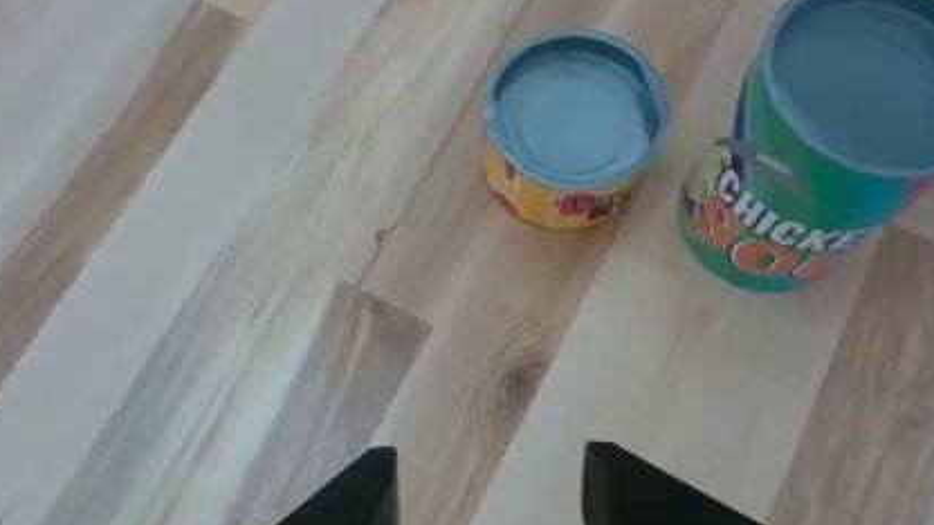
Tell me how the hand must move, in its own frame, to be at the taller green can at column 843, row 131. 0.104 m to the right, 0.045 m up, 0.108 m forward
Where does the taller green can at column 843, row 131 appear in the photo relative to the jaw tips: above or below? Above
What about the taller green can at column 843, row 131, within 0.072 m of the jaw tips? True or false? False
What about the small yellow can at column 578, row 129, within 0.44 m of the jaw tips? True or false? True
